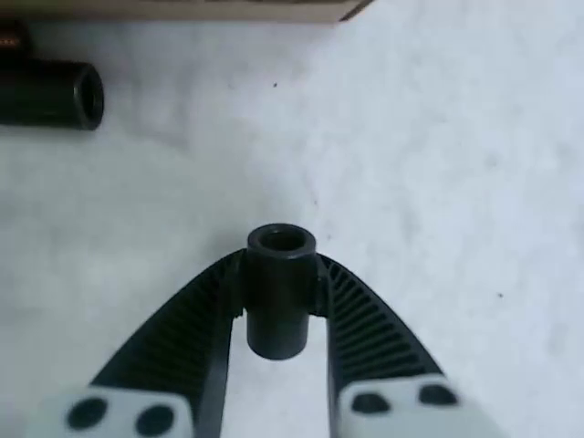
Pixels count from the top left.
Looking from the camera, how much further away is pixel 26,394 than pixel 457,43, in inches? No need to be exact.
I'd say 1 in.
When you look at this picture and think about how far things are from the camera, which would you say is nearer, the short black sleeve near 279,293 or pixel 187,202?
The closer one is the short black sleeve near 279,293.
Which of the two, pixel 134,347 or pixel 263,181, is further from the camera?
Pixel 263,181 is more distant.
